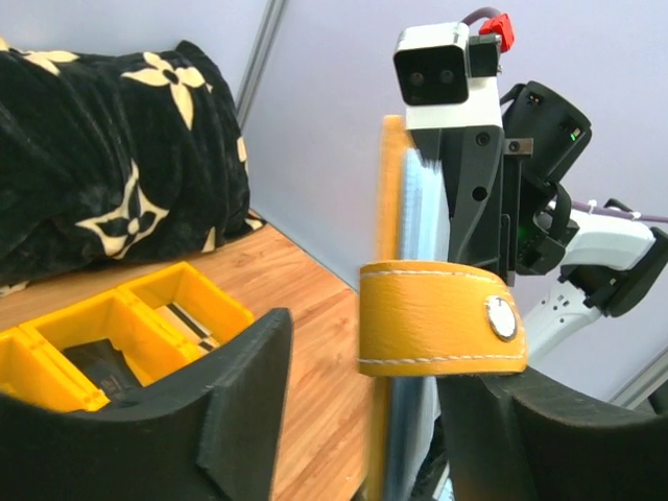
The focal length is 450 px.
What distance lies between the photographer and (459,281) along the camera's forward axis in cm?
10.5

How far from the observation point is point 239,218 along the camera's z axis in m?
0.914

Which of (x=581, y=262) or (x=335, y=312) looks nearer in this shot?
(x=581, y=262)

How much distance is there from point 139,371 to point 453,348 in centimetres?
58.8

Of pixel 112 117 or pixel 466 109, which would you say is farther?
pixel 112 117

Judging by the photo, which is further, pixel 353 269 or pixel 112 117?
pixel 353 269

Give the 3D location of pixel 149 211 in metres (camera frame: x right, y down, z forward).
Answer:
(-0.276, -0.059, 0.692)

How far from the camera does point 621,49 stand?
2.256ft

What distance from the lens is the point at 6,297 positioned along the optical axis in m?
0.615

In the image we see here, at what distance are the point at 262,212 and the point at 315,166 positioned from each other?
0.204 m

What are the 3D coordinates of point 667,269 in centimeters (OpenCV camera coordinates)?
(56.4, 3.3, 72.4)

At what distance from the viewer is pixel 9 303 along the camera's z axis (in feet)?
2.004

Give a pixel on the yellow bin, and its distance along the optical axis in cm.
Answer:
(66, 339), 56.4 cm

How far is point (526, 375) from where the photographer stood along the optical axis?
0.086 meters

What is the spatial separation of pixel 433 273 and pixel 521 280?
0.830 metres

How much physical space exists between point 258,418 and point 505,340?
5.7 centimetres

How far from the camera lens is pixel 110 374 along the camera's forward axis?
22.46 inches

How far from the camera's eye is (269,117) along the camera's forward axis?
107.4 cm
